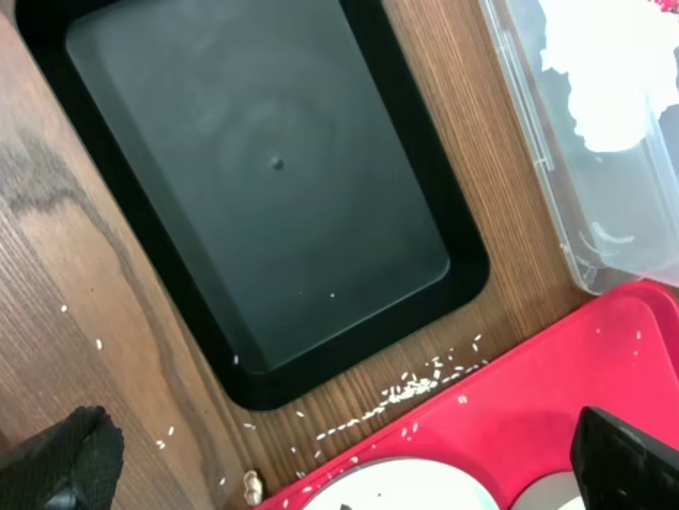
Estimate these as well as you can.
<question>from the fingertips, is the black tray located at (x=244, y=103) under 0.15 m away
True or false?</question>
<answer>false</answer>
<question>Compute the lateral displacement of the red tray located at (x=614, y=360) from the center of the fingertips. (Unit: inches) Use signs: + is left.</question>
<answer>-8.7</answer>
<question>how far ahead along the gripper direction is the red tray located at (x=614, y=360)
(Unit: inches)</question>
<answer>9.6</answer>
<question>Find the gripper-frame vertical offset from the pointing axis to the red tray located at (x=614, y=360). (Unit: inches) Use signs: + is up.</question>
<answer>-6.7</answer>
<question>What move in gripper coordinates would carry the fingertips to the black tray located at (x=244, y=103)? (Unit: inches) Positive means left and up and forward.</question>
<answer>(2.6, 1.2, 9.7)</answer>
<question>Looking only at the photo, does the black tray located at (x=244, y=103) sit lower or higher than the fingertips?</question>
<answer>higher</answer>
